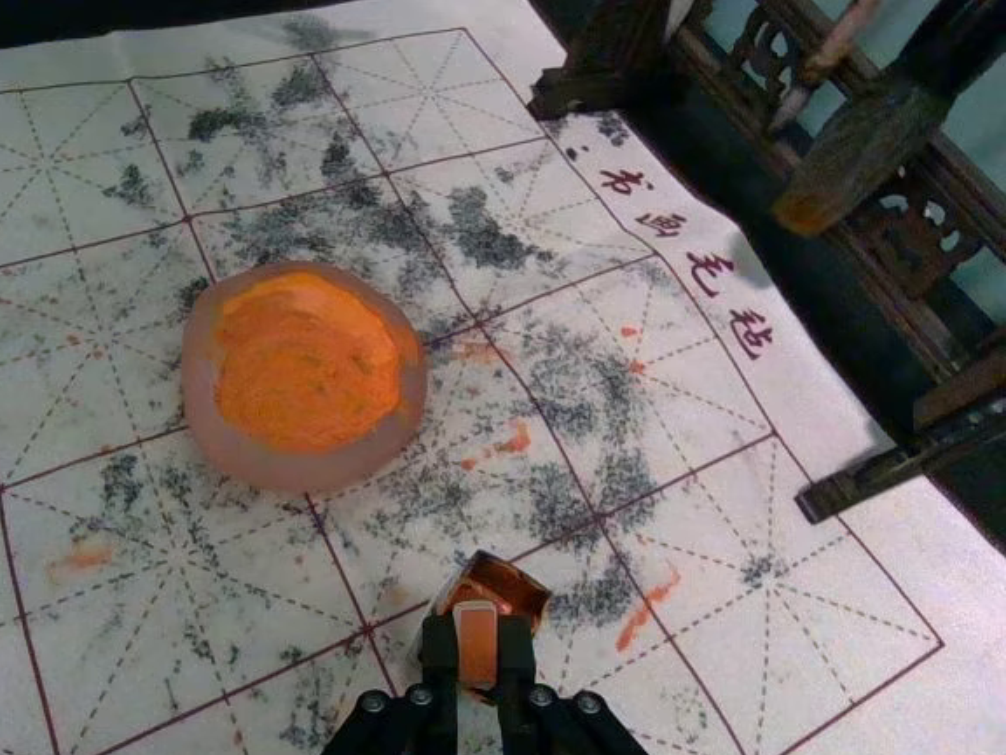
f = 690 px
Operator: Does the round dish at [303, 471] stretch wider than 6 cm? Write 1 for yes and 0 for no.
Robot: 1
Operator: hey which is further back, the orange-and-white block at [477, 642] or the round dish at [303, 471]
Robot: The round dish.
